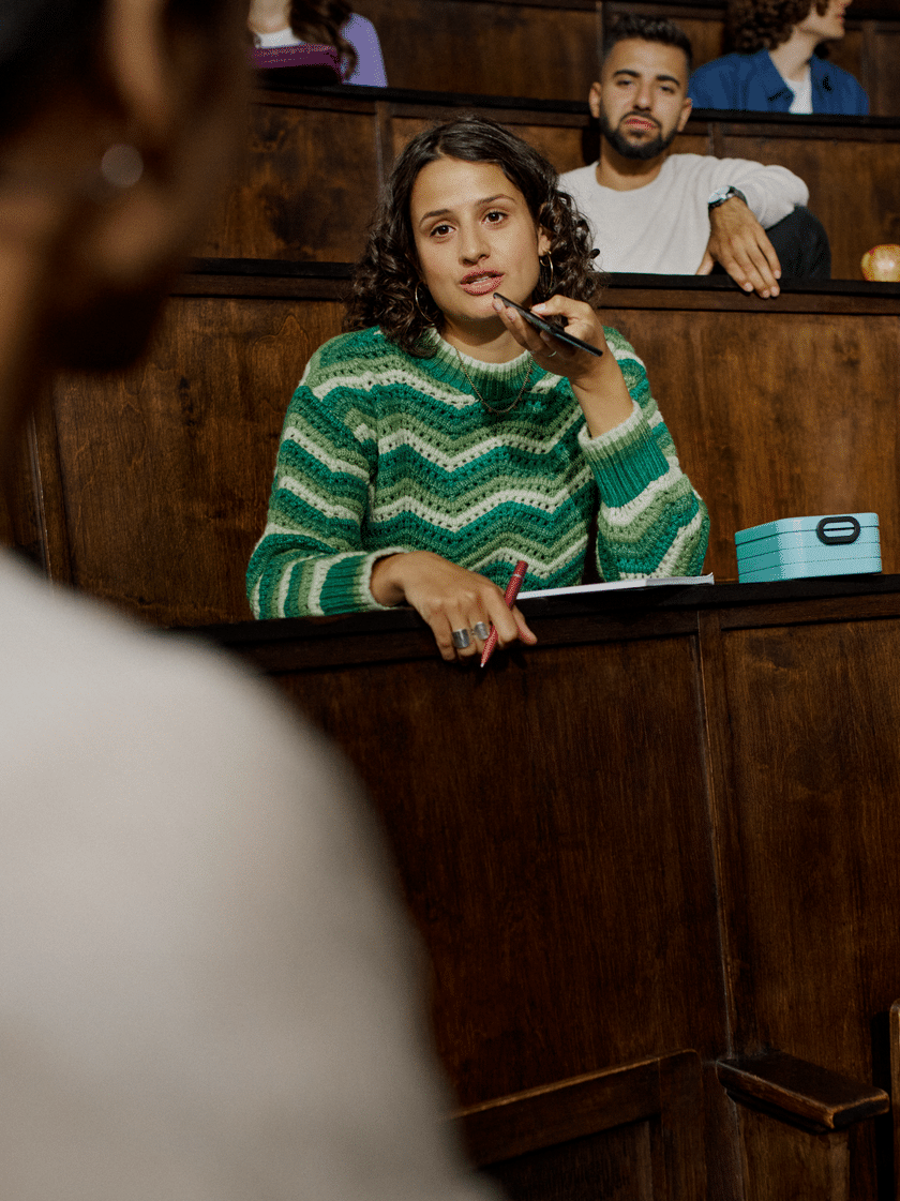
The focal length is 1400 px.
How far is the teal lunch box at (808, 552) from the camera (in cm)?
141.0
